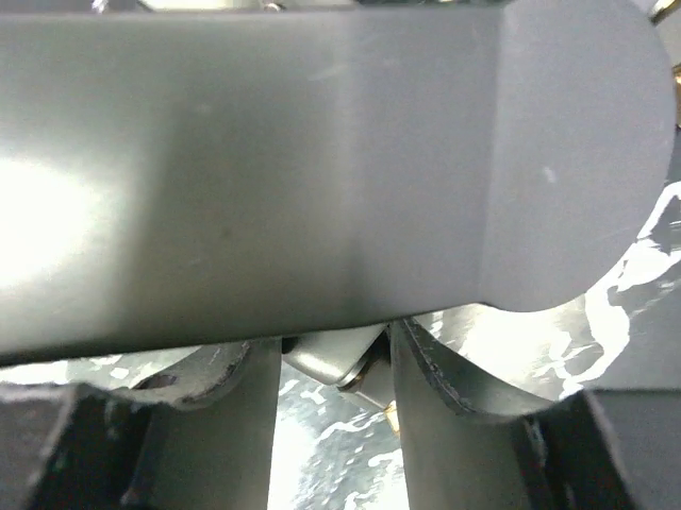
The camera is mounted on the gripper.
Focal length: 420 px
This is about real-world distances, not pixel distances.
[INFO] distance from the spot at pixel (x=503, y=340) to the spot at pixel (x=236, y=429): 5 in.
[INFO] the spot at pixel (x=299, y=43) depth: 2 in.
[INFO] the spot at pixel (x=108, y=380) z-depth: 7 in.
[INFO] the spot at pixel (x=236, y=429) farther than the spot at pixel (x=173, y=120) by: 1 in.
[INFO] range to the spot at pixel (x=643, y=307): 6 in.
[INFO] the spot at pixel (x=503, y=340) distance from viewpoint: 7 in.
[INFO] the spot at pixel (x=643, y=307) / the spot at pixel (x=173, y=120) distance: 7 in.
